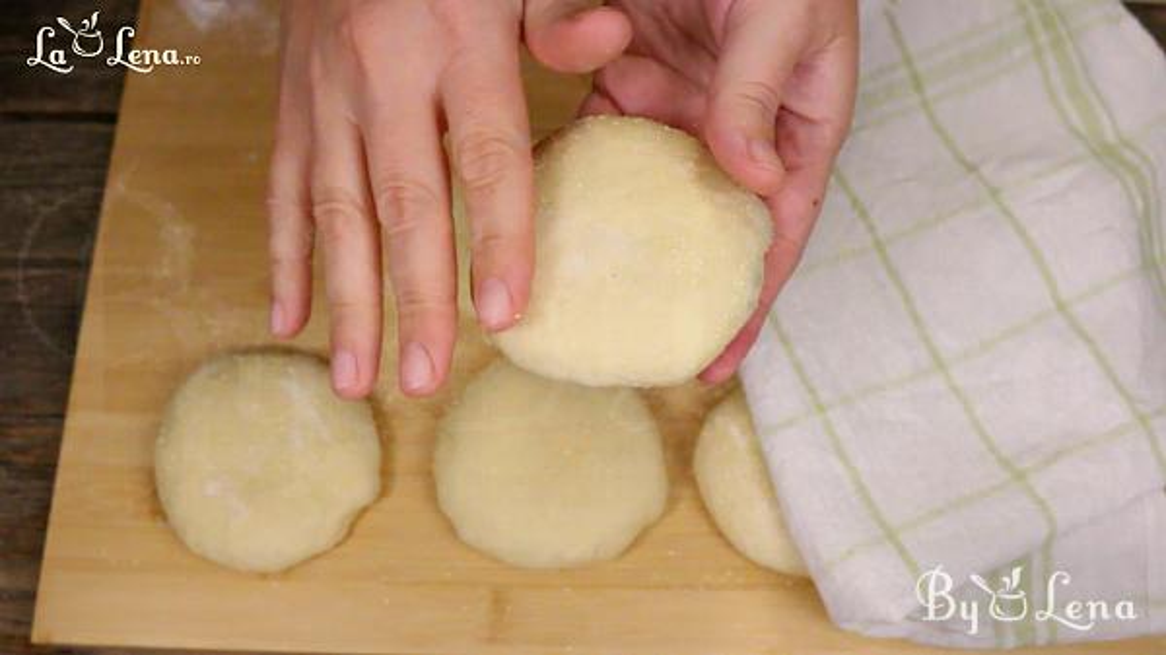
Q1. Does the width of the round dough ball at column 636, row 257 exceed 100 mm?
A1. Nope

